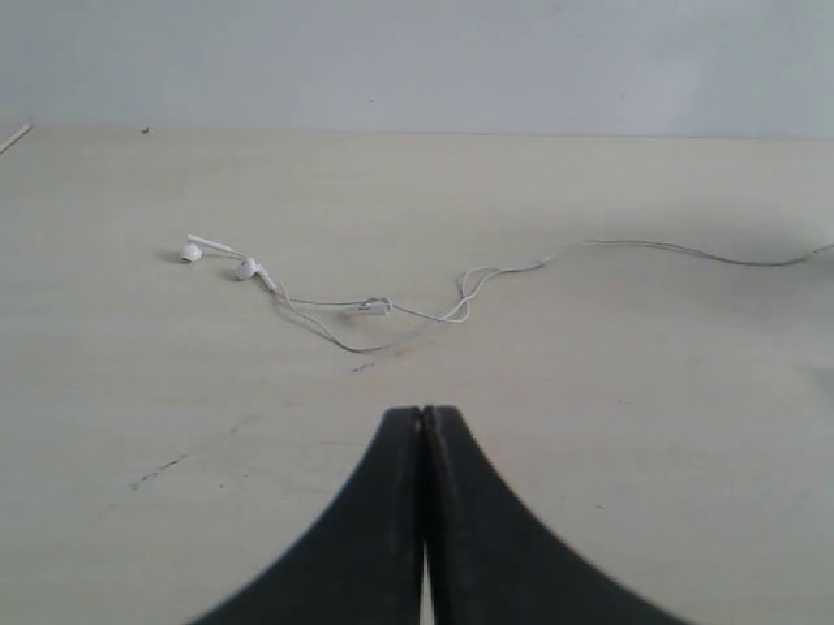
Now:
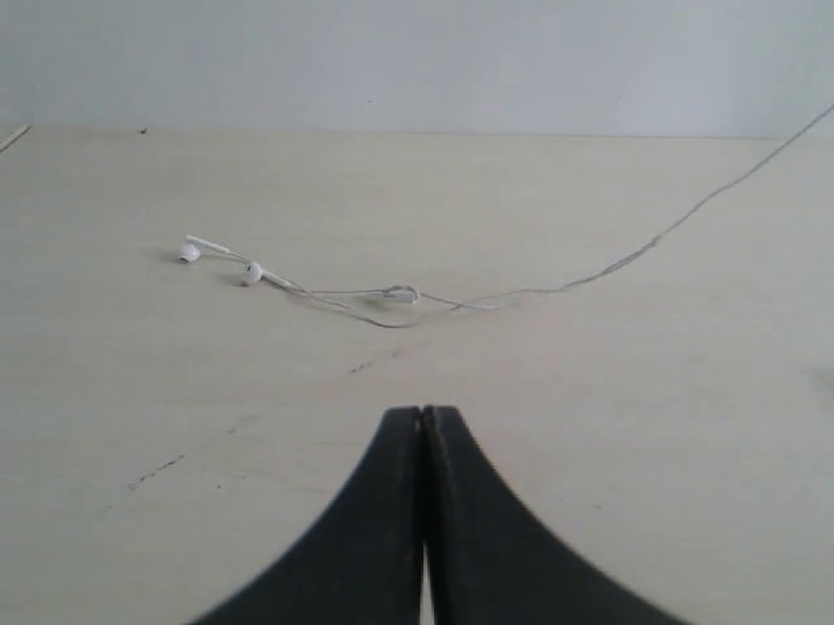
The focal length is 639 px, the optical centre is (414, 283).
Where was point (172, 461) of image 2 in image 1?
[174, 461]
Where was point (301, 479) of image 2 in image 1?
[301, 479]
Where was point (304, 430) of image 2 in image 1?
[304, 430]
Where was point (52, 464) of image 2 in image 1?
[56, 463]
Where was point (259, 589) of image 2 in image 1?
on the gripper
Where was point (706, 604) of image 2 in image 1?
[700, 604]
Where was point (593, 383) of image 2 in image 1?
[590, 384]
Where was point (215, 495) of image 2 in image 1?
[216, 494]
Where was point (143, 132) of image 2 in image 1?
[145, 131]
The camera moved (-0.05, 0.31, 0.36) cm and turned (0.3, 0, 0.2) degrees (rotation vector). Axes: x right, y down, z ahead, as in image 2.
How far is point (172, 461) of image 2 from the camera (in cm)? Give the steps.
In image 1: (174, 461)
Lens distortion: small
Without the rotation = (174, 461) rotated by (-0.3, 0, -0.2) degrees = (174, 465)
Disparity in y = 465 - 461 = 4 px, too small to triangulate
Estimated depth ≈ 32.1 cm
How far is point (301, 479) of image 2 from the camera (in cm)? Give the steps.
In image 1: (301, 479)
Lens distortion: small
Without the rotation = (301, 479) rotated by (-0.3, 0, -0.2) degrees = (302, 483)
Disparity in y = 483 - 479 = 4 px, too small to triangulate
Estimated depth ≈ 31.4 cm
